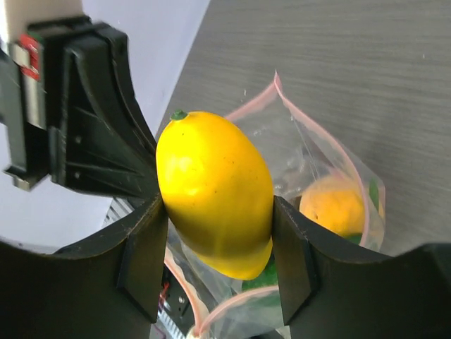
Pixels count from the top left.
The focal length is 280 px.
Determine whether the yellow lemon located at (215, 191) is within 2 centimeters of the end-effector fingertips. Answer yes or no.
No

